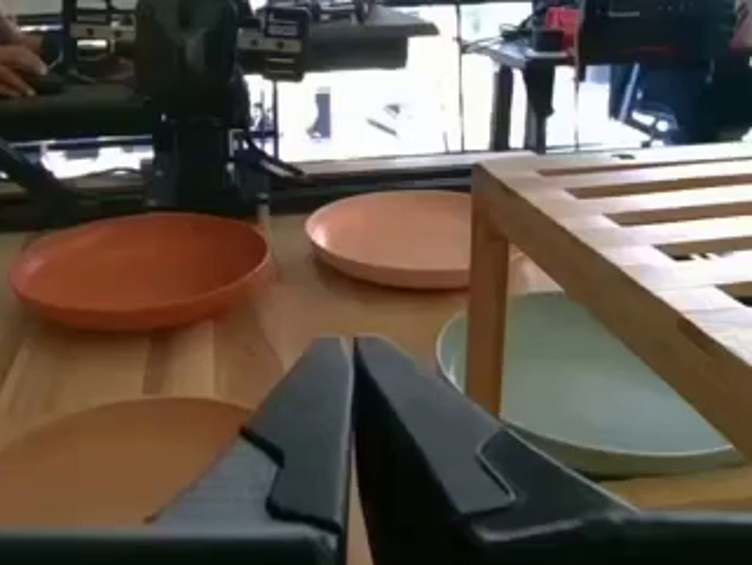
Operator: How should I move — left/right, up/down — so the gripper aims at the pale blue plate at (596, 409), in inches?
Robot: Right by 6.6 in / down by 7.3 in
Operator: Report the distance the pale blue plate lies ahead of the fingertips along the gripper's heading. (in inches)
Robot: Roughly 10.6 in
